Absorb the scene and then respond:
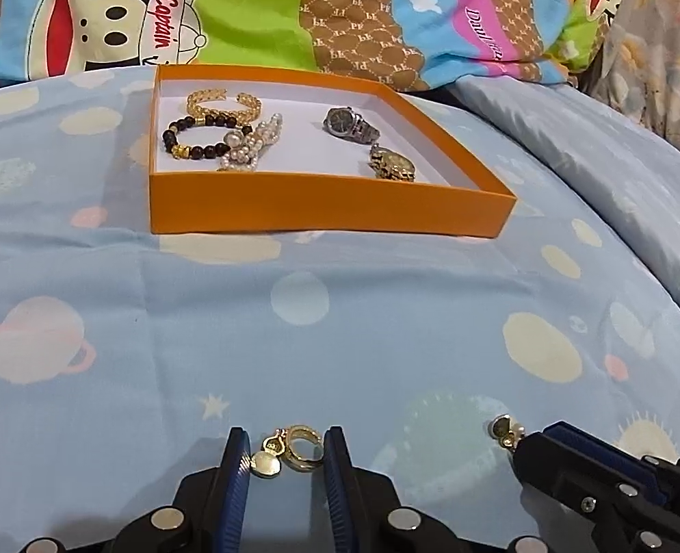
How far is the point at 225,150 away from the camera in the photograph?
0.250 m

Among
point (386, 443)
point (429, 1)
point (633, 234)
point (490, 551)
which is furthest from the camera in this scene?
point (429, 1)

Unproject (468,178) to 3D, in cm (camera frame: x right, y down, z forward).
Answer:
(9.1, -7.0, 28.4)

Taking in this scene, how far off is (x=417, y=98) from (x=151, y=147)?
39.1 centimetres

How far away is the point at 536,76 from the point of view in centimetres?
69.9

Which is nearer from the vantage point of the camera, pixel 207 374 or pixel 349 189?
pixel 207 374

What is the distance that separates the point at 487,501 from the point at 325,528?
6.0cm

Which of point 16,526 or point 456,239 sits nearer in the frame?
point 16,526

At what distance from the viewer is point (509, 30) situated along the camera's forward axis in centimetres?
65.5

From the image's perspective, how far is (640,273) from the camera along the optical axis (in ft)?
1.027

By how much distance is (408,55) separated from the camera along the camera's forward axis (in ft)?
1.626

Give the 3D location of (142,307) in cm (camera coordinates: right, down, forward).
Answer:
(-7.7, 1.1, 15.2)

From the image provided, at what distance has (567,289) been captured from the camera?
245mm

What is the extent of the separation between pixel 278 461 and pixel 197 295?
7.7 centimetres

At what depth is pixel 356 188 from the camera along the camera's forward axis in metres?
0.202

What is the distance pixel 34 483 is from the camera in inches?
3.55

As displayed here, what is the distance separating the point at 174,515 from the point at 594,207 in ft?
1.498

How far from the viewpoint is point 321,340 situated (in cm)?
16.2

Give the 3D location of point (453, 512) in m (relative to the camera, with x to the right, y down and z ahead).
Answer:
(0.040, 0.077, 0.121)

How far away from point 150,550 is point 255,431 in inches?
2.69

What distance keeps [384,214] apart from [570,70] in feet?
3.411

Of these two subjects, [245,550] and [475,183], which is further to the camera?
[475,183]

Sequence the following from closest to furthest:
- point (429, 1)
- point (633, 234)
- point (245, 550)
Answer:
1. point (245, 550)
2. point (633, 234)
3. point (429, 1)
